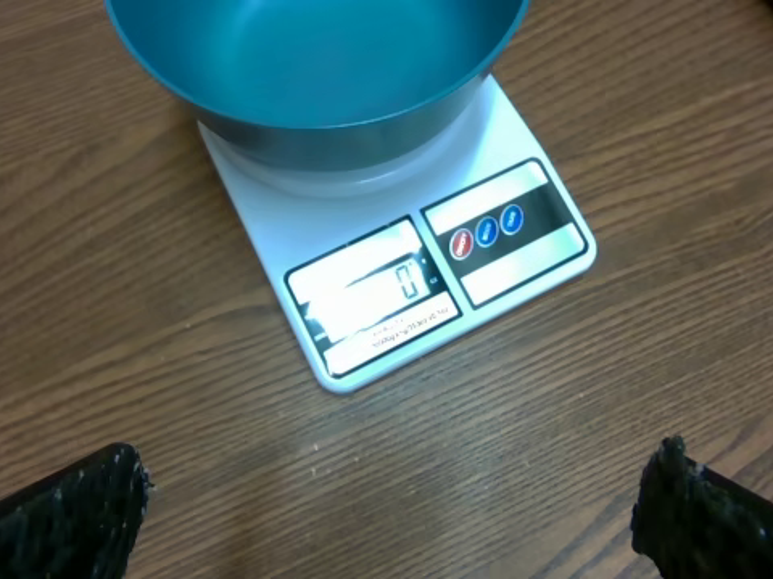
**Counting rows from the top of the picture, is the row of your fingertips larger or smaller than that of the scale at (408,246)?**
Larger

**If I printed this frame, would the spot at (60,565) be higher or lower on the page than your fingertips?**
Lower

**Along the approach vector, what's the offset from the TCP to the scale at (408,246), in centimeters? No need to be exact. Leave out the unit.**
16

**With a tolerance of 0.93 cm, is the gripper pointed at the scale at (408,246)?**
No

